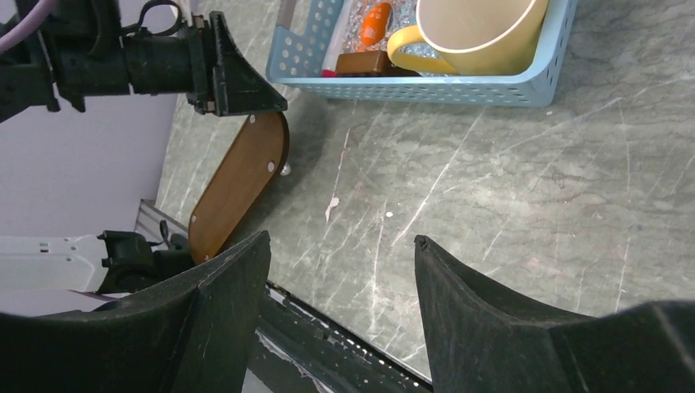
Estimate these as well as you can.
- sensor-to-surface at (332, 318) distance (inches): 16.0
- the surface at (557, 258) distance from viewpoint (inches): 10.6
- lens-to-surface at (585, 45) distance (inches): 10.8
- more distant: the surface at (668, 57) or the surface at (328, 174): surface at (328, 174)
